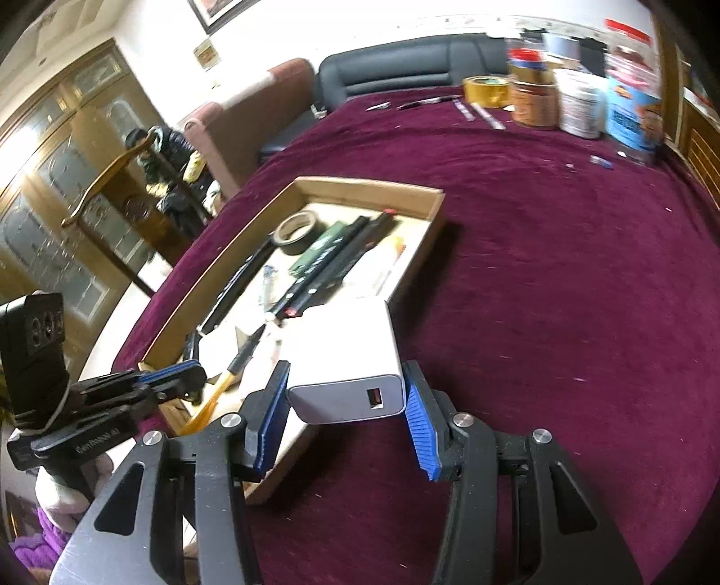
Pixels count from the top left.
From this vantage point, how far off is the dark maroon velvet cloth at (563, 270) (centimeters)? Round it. 18 centimeters
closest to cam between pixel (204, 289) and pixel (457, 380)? pixel (457, 380)
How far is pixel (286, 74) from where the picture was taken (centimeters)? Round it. 123 centimeters
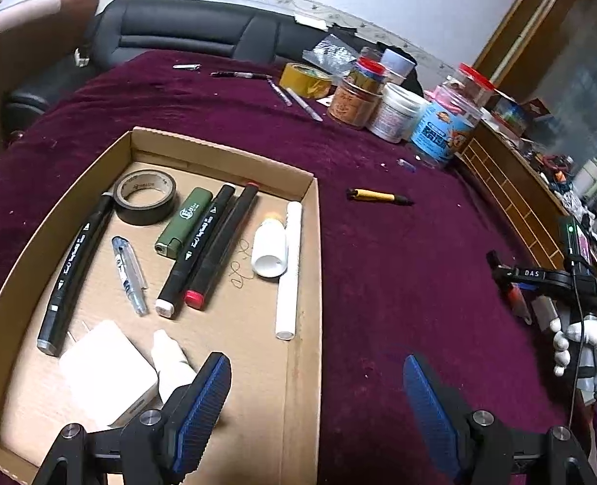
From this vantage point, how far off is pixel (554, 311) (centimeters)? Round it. 33 centimeters
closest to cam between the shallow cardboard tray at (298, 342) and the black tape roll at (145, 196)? the shallow cardboard tray
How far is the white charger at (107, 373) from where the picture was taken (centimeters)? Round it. 12 centimeters
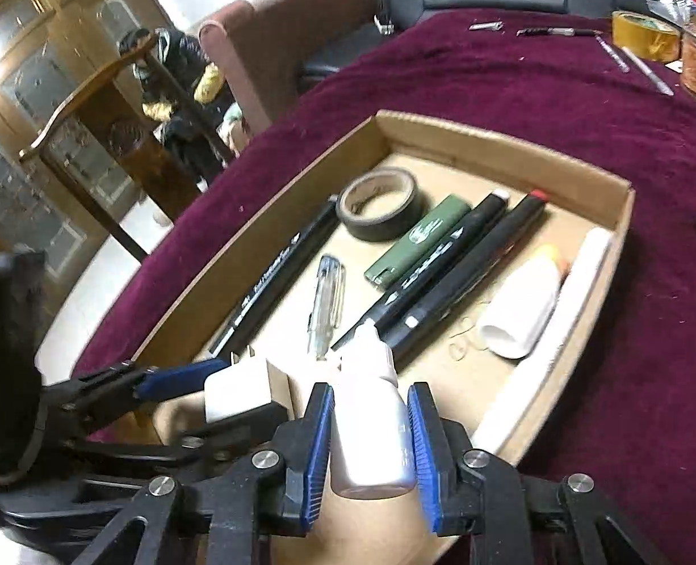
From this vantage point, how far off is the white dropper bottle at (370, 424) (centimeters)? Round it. 10 centimeters
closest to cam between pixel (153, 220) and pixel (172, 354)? pixel (172, 354)
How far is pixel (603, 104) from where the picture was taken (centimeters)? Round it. 23 centimeters
